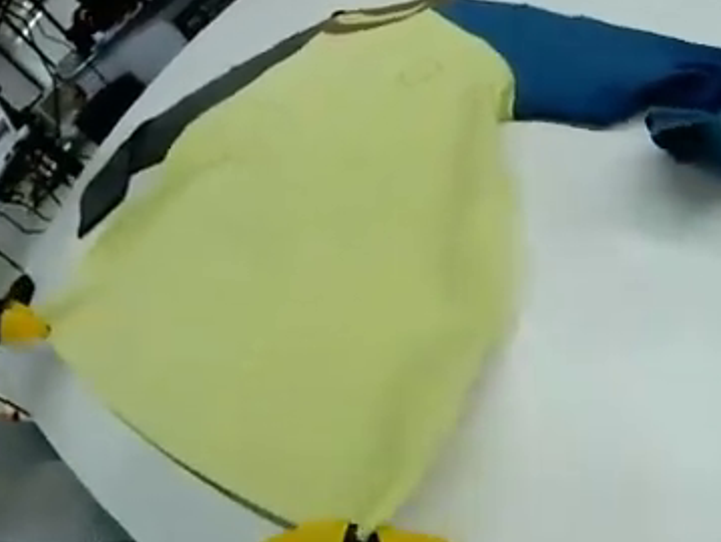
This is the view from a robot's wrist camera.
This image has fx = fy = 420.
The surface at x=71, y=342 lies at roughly 0.30 metres from the camera.
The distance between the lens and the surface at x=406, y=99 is 0.28 metres.
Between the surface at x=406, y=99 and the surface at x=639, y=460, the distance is 0.25 metres.
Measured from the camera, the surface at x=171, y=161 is 0.38 metres away.
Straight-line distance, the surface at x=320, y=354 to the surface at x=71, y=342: 0.26 metres.
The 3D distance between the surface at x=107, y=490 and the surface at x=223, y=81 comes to 0.45 metres.
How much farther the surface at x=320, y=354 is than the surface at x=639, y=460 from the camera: 0.07 metres.
